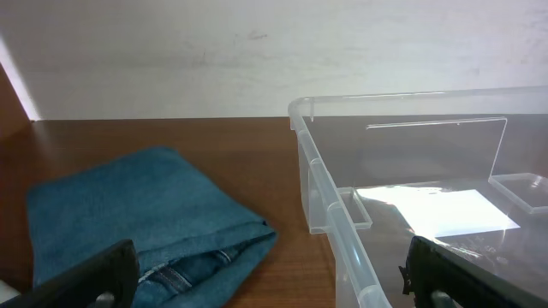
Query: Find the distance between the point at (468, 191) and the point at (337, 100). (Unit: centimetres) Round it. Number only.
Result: 23
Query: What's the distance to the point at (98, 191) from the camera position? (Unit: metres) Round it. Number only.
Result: 0.31
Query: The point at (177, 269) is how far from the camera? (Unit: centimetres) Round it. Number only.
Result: 24
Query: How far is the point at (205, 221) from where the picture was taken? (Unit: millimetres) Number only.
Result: 269
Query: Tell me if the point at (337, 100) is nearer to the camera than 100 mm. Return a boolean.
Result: false
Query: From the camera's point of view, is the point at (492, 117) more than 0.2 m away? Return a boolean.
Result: true
